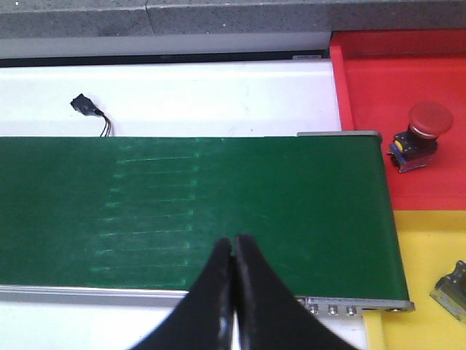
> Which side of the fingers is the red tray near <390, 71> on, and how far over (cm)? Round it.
Best guess: 20 cm right.
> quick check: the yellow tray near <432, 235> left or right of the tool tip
For the yellow tray near <432, 235>, it's right.
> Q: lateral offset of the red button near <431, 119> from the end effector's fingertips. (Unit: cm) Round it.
18 cm right to line up with the red button near <431, 119>.
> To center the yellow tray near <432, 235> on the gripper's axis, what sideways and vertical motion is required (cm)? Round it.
In gripper coordinates, pointing the fingers straight at the yellow tray near <432, 235> calls for a shift of 19 cm right and 11 cm down.
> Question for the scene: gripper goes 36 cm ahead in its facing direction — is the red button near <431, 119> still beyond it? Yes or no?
no
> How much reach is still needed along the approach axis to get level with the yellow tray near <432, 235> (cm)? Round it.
20 cm or so.
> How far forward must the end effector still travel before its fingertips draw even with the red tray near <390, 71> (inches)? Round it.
Roughly 14 in.
